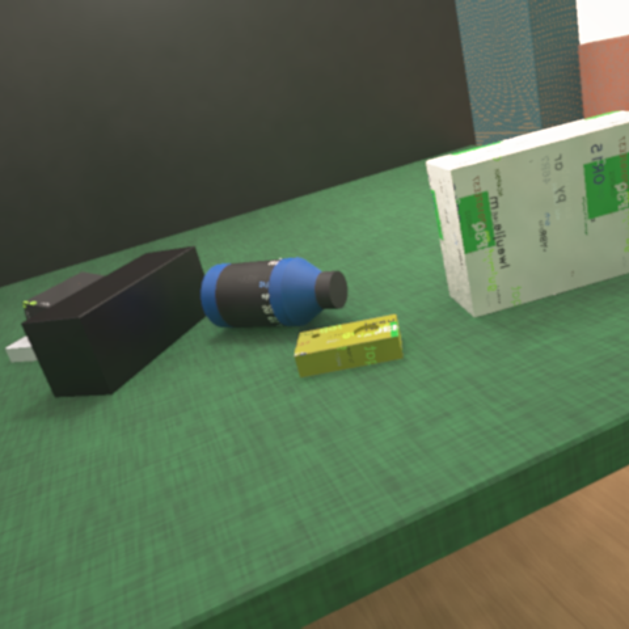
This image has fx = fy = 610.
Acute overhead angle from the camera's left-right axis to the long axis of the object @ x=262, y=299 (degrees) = 29 degrees
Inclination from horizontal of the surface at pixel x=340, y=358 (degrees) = 90 degrees
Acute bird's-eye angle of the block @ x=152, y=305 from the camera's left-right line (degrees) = 69 degrees
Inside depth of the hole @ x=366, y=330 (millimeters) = 3 millimetres
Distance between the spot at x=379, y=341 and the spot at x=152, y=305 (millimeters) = 215 millimetres
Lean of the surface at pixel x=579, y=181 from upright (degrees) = 0 degrees
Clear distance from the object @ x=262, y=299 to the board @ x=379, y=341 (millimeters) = 34 millimetres
